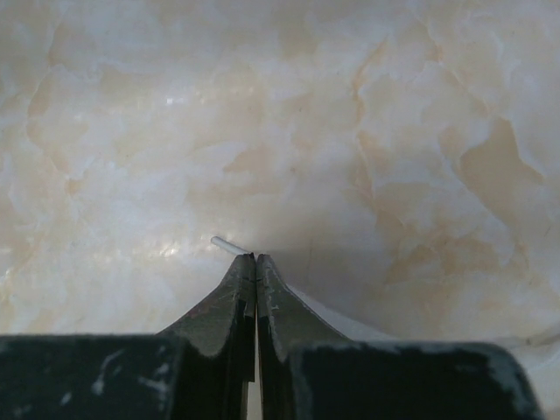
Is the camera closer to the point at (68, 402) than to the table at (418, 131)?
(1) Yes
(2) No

(1)

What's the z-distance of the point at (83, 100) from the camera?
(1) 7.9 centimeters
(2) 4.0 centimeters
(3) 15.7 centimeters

(3)

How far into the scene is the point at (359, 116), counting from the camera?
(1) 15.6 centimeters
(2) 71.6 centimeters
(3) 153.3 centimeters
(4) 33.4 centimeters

(1)

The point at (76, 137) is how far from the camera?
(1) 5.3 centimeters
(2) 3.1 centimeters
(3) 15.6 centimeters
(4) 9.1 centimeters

(3)

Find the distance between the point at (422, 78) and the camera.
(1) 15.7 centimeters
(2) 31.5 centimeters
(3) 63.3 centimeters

(1)

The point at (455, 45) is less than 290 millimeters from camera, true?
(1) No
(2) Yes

(2)

